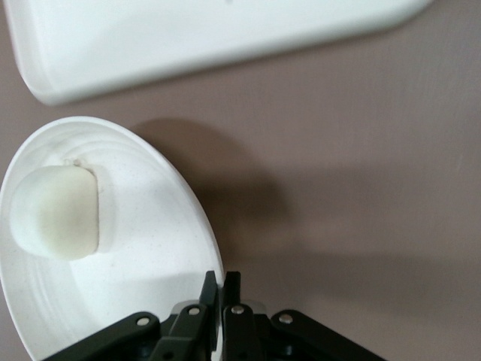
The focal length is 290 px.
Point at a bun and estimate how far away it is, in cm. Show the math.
Pixel: (57, 212)
Edges: (52, 165), (55, 258)
Size in pixels = sqrt((55 - 52)^2 + (258 - 165)^2) = 93 px
Actual size ≈ 6.7 cm
Distance = focal length * actual size / size in pixels = 290 * 6.7 / 93 = 20.9 cm
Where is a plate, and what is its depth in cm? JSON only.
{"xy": [135, 301], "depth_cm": 20.0}
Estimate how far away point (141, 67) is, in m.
0.199
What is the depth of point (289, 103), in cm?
16.6
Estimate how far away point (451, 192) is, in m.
0.141
